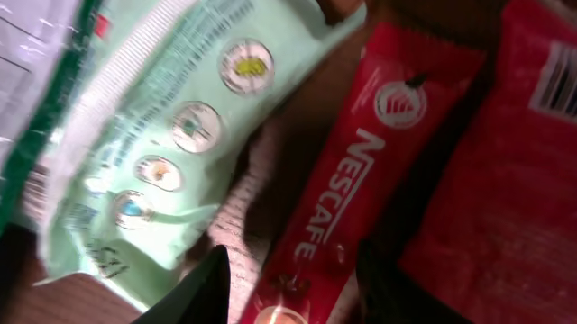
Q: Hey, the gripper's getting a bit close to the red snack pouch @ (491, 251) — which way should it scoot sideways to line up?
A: right
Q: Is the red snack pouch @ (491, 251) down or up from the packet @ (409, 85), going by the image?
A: down
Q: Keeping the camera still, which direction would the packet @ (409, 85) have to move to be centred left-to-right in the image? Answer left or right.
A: left
